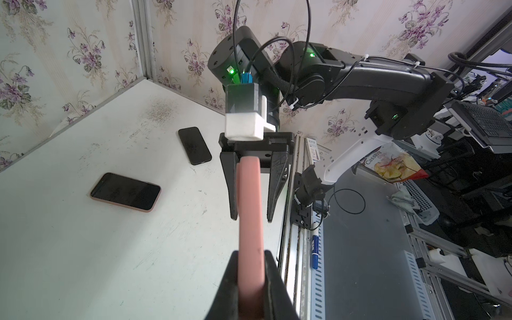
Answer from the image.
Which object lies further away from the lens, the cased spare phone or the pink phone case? the cased spare phone
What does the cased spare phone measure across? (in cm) ~7.4 cm
